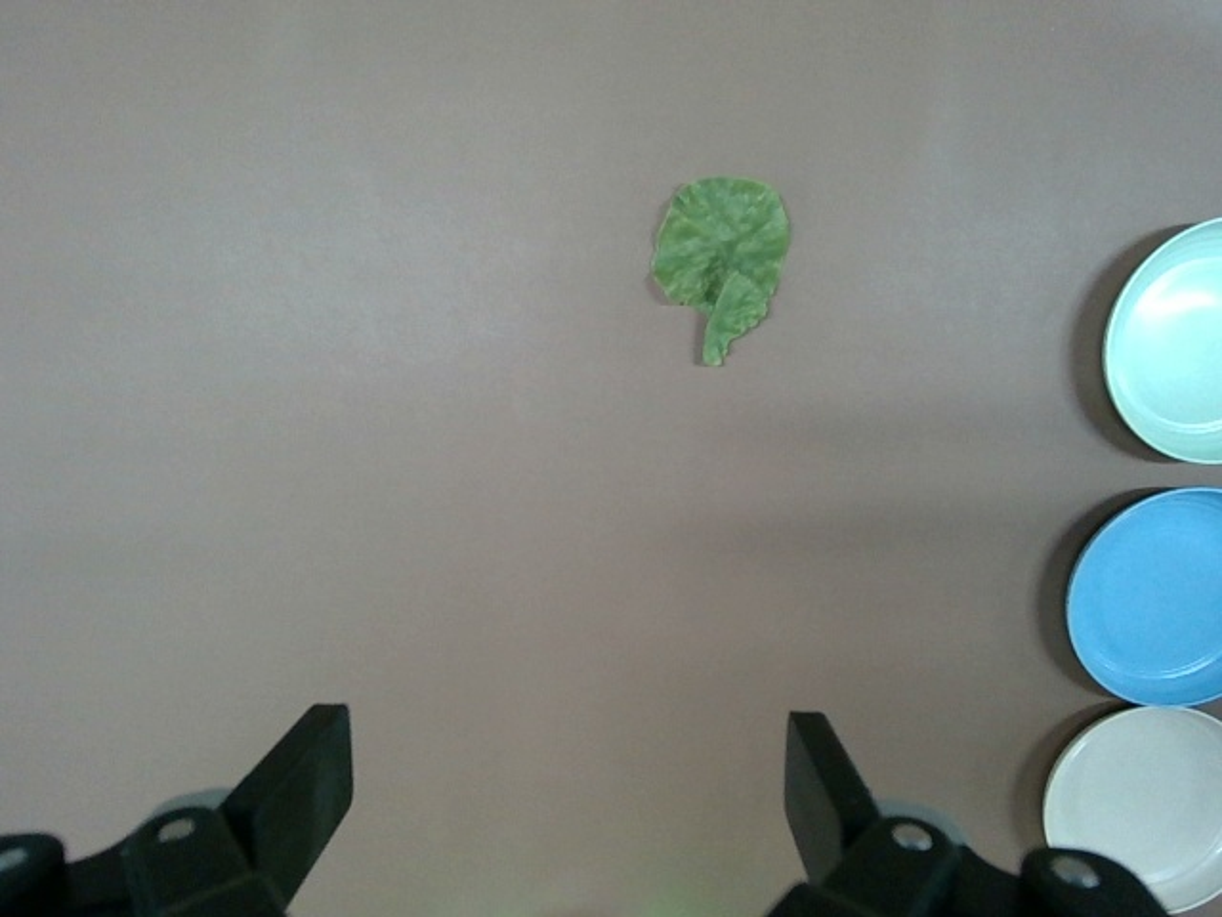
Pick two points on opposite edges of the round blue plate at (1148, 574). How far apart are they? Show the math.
Real size ≈ 18.5 cm
Edges: (1144, 499), (1144, 703)
Size in pixels = 703 − 499 = 204 px
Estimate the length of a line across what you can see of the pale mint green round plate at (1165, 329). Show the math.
Real size ≈ 16.7 cm
Edges: (1162, 247), (1162, 451)
Size in pixels = 451 − 247 = 204 px
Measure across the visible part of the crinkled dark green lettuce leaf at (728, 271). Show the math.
Real size ≈ 10.2 cm
Edges: (655, 251), (776, 285)
Size in pixels = √((776 − 655)² + (285 − 251)²) = 126 px
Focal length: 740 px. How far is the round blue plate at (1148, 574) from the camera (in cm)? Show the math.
Distance from the camera = focal length × real size ÷ size in pixels = 740 × 18.5 ÷ 204 = 67.1 cm
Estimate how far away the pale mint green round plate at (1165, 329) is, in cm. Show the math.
Distance from the camera = focal length × real size ÷ size in pixels = 740 × 16.7 ÷ 204 = 60.6 cm
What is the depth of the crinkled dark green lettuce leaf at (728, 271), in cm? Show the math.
Distance from the camera = focal length × real size ÷ size in pixels = 740 × 10.2 ÷ 126 = 59.9 cm
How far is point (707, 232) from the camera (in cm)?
59.5
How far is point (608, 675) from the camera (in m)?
0.662
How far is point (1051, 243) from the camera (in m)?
0.603
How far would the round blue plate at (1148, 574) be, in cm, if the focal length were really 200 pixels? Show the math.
Distance from the camera = focal length × real size ÷ size in pixels = 200 × 18.5 ÷ 204 = 18.1 cm
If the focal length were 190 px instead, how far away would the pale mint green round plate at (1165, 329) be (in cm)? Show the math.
Distance from the camera = focal length × real size ÷ size in pixels = 190 × 16.7 ÷ 204 = 15.6 cm
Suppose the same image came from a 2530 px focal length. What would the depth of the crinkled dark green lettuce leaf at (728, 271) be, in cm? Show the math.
Distance from the camera = focal length × real size ÷ size in pixels = 2530 × 10.2 ÷ 126 = 204.8 cm
